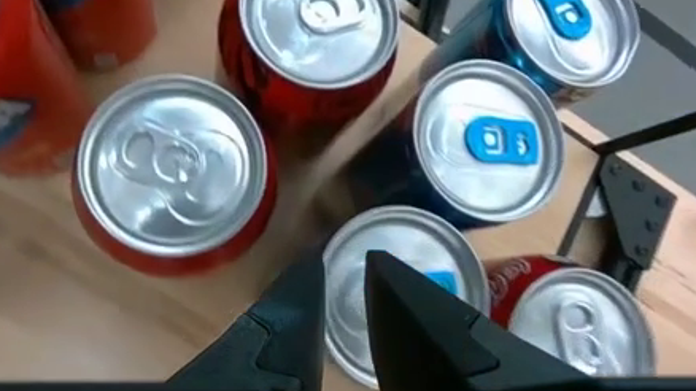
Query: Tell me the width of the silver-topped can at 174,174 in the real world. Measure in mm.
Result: about 56 millimeters
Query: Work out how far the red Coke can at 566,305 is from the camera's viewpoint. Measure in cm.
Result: about 16.5 centimeters
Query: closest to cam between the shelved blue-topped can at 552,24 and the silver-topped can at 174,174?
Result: the silver-topped can
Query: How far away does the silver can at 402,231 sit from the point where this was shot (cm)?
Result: about 14.8 centimeters
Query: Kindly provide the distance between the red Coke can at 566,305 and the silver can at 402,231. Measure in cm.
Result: about 6.4 centimeters
